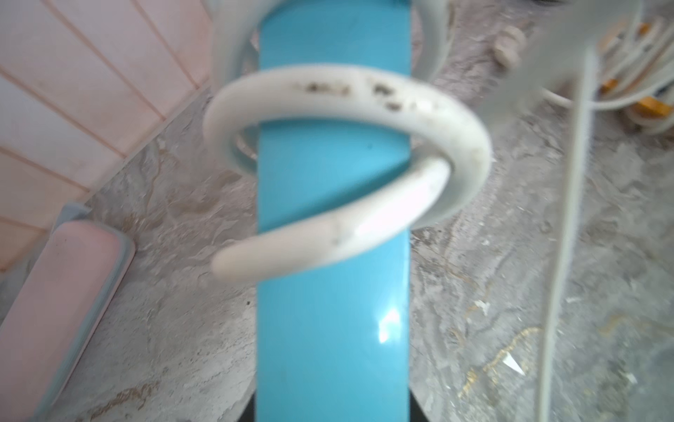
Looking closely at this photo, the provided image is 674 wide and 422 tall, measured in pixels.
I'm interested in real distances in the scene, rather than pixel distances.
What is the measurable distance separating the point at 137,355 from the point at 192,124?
0.870 feet

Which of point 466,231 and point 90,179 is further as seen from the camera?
point 90,179

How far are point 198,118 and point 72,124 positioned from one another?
0.425ft

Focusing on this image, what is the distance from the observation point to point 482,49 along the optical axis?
0.321 meters

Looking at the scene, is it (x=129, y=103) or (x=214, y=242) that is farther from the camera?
(x=129, y=103)

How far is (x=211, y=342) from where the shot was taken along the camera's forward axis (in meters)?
0.238

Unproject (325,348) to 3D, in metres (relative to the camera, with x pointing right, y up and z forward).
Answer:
(-0.001, -0.029, 0.055)

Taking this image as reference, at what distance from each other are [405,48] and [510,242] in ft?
0.847

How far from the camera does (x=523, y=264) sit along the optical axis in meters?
0.234

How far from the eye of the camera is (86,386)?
232mm

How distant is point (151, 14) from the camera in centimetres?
27.7

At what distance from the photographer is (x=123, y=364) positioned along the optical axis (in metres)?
0.237

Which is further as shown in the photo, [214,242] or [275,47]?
[214,242]

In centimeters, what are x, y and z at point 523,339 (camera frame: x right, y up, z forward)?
(17.6, -10.5, 21.5)

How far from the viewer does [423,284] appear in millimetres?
237

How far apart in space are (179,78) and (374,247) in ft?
1.329

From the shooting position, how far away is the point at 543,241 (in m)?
0.239
